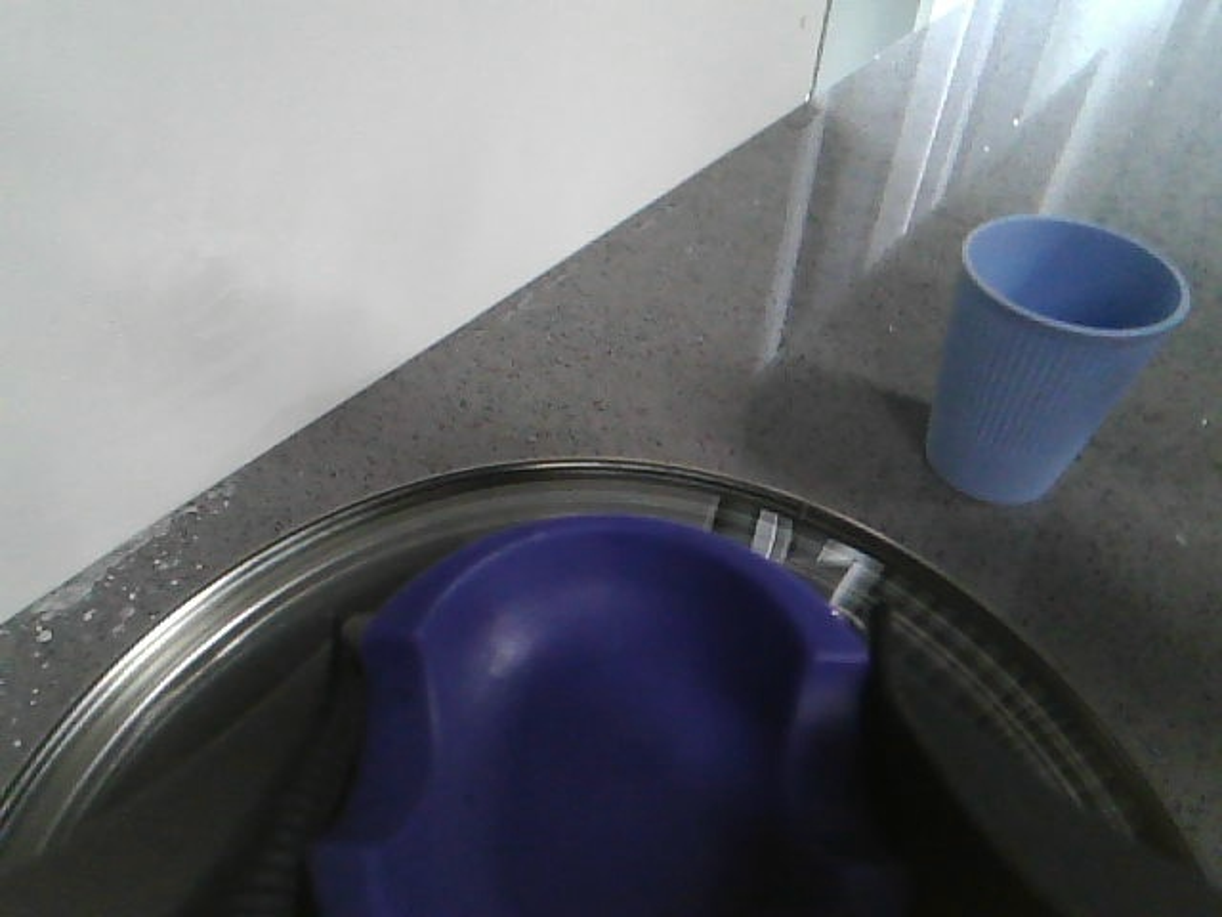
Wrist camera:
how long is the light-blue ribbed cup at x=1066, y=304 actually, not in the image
11.7 centimeters
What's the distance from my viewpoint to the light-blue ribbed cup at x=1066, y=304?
39.5 centimeters
